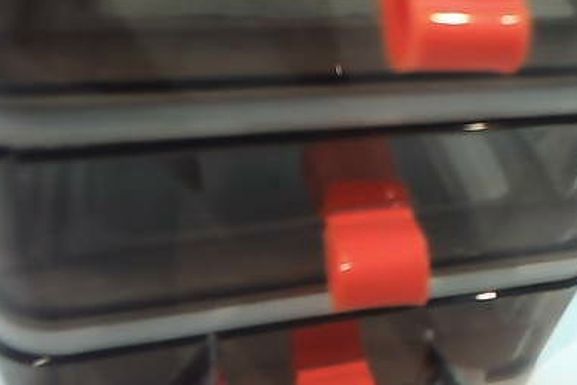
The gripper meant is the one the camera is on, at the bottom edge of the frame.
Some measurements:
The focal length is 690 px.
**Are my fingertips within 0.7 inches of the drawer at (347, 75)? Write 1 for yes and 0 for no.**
0

